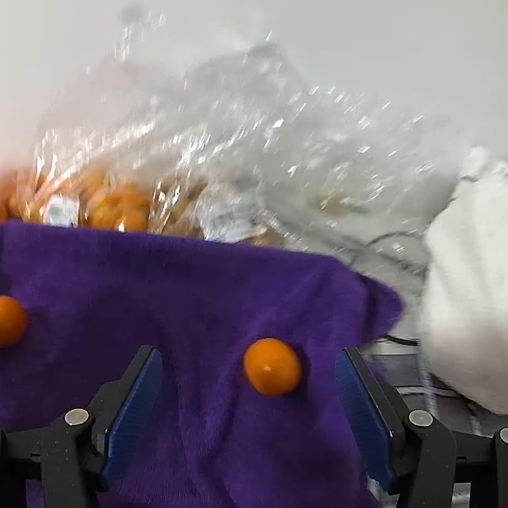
<question>The smaller orange near (272, 366) doesn't move. Which way, right or left, does the round orange near (1, 321) need to travel in the image to reach it?</question>
<answer>right</answer>
<question>Which way across the photo must the white cloth near (492, 310) be dragged so that it reaches the smaller orange near (272, 366)? Answer right or left.</question>
<answer>left</answer>
<question>Is the smaller orange near (272, 366) narrow enough to fit between gripper fingers that open to 2 cm? Return a boolean.</question>
<answer>false</answer>
